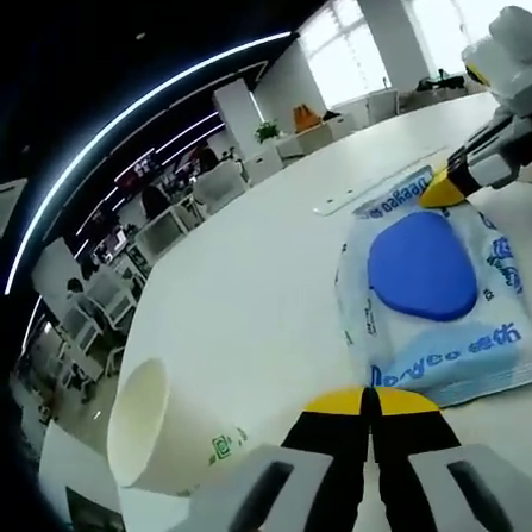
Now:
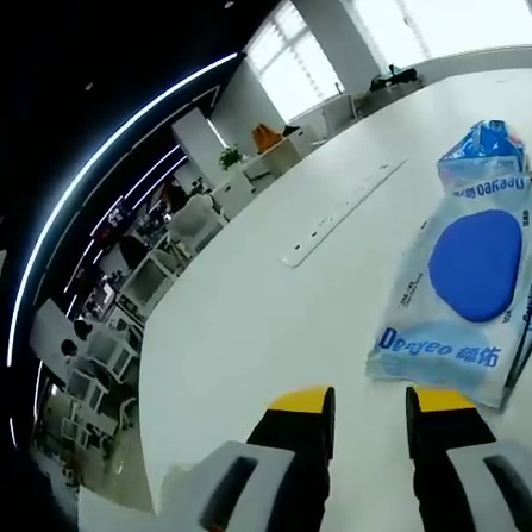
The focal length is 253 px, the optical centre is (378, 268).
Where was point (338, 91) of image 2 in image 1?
[385, 86]
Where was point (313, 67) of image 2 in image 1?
[364, 58]
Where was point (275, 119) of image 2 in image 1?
[318, 102]
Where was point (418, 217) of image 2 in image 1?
hidden
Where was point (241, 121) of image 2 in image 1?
[283, 99]
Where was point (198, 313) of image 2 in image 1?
[211, 254]
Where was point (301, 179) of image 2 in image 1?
[340, 152]
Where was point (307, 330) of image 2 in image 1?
[329, 268]
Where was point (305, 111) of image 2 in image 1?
[349, 100]
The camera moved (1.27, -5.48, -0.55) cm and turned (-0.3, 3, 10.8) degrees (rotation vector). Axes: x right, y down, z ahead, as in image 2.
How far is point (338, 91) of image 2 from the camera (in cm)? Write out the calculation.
Same point in image 1: (385, 86)
Lens distortion: too large to triangulate
Estimated depth ~ 258.0 cm
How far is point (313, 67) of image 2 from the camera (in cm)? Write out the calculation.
Same point in image 1: (364, 58)
Lens distortion: too large to triangulate
Estimated depth ~ 246.8 cm
